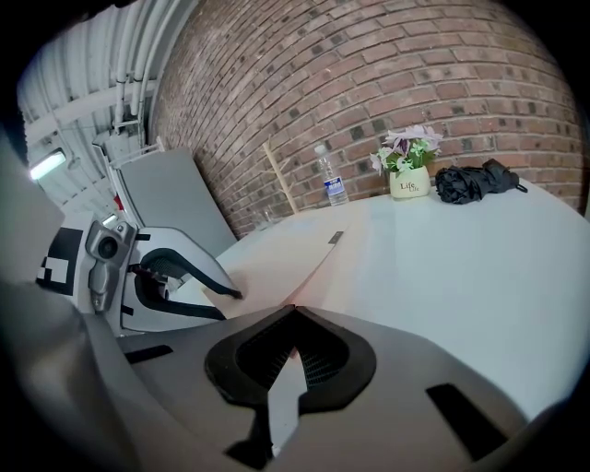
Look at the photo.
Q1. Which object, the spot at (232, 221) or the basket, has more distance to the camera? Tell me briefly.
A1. I can't find the basket in this picture.

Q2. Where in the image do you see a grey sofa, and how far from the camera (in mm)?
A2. I don't see a grey sofa.

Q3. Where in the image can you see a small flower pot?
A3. (408, 182)

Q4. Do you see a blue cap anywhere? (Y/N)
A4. N

